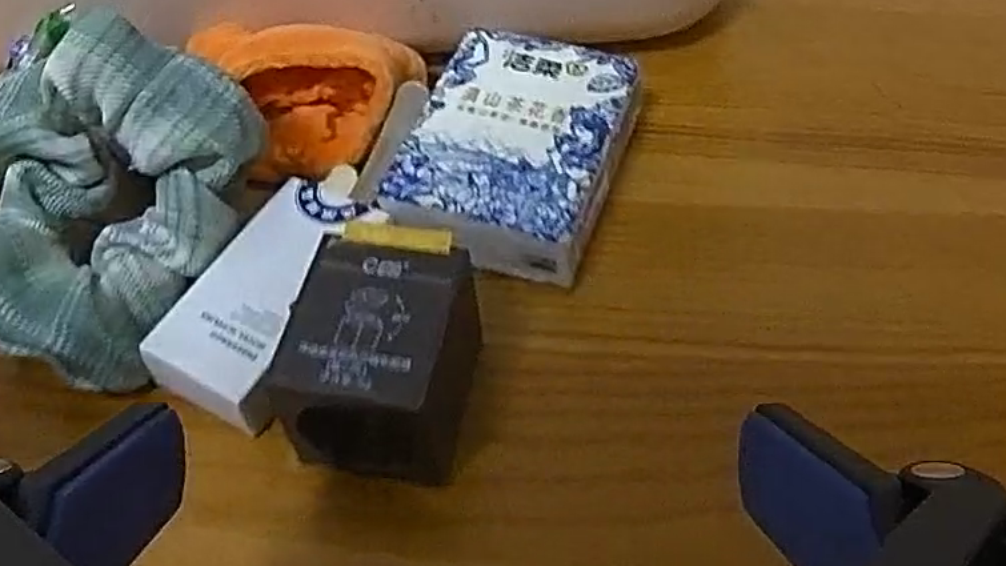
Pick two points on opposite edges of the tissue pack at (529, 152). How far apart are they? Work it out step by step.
Physical size ≈ 5.0 cm
Opposite edges: (422, 110), (609, 184)
Apparent size = √((609 − 422)² + (184 − 110)²) = 201 px
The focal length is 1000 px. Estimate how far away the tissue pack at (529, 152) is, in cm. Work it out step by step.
Distance from the camera = focal length × physical size / apparent size = 1000 × 5.0 / 201 = 24.9 cm
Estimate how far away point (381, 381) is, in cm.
18.3
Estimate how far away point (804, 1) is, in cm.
30.4
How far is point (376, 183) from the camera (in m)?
0.250
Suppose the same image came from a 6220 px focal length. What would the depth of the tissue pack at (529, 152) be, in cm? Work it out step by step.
Distance from the camera = focal length × physical size / apparent size = 6220 × 5.0 / 201 = 154.7 cm
